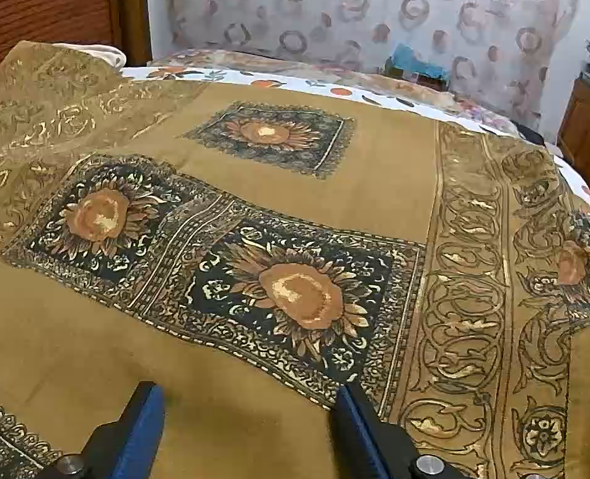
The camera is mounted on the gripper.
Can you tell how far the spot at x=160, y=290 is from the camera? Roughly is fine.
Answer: 15 cm
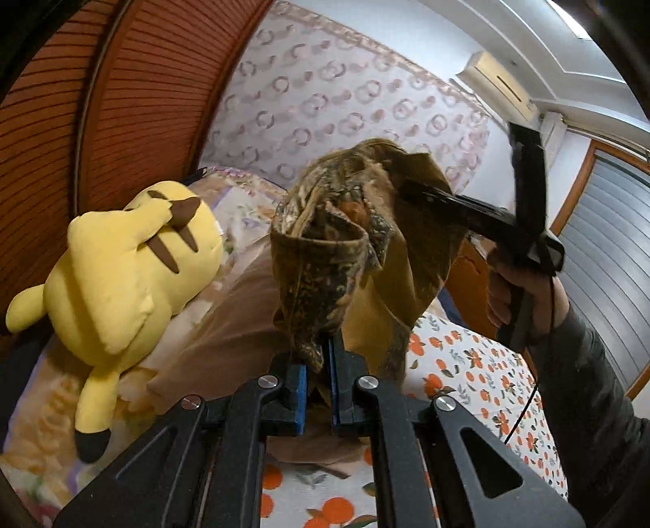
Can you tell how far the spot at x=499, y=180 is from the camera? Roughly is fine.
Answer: 180 cm
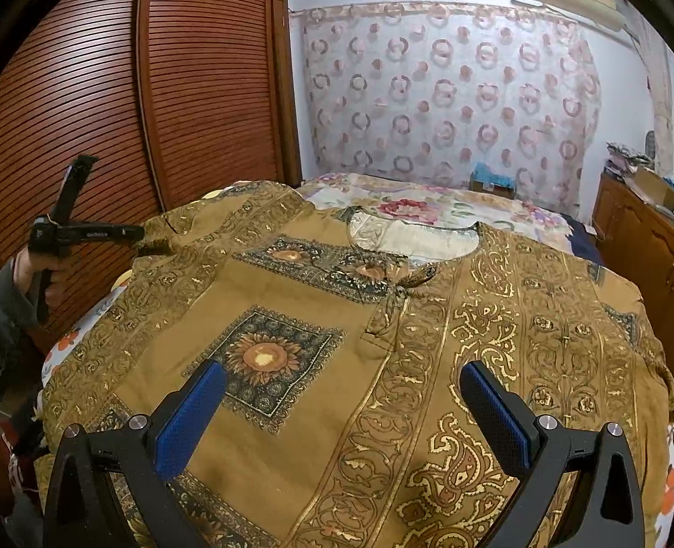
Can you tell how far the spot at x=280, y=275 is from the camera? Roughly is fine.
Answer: 31 cm
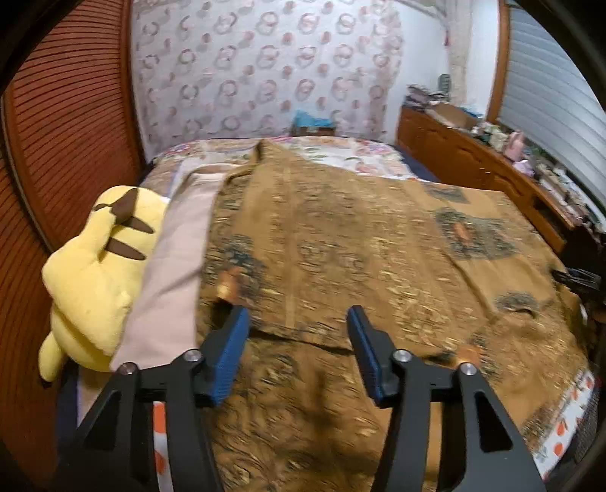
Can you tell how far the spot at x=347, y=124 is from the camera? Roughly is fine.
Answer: 178 cm
